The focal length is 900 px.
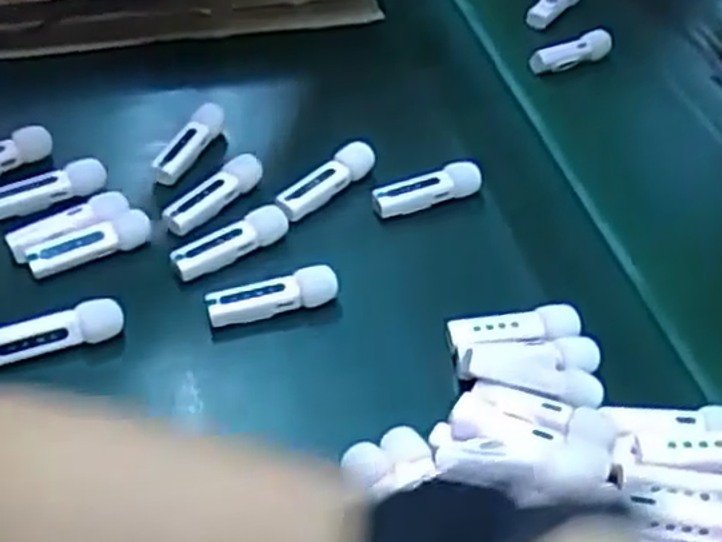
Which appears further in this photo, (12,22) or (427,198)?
(12,22)

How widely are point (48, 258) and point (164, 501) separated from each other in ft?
0.883

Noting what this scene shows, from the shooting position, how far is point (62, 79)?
1.934 ft

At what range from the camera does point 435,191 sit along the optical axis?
51.0 cm

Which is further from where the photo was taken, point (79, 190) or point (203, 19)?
point (203, 19)

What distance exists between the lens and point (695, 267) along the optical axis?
951 millimetres

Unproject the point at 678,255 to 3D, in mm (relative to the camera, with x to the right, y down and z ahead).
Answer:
(332, -16, 948)

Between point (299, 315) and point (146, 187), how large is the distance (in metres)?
0.130

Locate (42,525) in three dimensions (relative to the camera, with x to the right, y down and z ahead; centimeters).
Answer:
(-7.9, 6.3, 22.5)

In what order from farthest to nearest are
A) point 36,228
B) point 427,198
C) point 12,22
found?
point 12,22, point 427,198, point 36,228

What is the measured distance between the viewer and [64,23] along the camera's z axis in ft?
1.950

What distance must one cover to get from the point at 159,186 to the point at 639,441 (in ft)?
0.974

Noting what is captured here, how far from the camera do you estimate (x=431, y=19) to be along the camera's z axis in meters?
0.636

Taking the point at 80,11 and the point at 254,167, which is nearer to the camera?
the point at 254,167

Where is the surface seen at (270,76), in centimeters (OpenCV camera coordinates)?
(-6.3, -13.5, 62.3)

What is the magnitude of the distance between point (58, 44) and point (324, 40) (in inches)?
7.27

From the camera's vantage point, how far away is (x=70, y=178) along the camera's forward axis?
0.496 metres

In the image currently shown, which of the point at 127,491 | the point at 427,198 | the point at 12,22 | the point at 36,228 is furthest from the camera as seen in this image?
the point at 12,22

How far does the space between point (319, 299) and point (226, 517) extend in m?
0.239

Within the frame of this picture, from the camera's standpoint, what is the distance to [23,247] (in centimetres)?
45.7

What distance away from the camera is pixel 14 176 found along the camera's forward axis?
1.662ft

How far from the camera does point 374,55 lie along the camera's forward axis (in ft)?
2.146

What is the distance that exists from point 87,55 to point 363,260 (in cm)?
25.5
